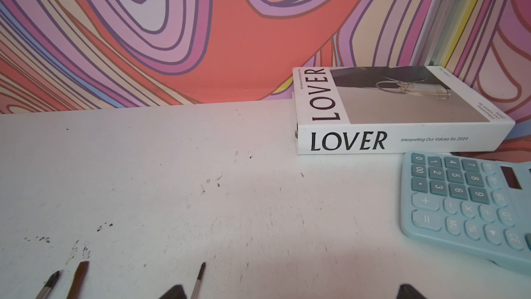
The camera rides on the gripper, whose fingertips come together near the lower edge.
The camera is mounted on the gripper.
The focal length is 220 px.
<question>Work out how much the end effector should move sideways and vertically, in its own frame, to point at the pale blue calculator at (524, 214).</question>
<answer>right by 20.3 centimetres, then down by 3.1 centimetres</answer>
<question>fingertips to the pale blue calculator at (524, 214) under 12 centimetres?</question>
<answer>no</answer>
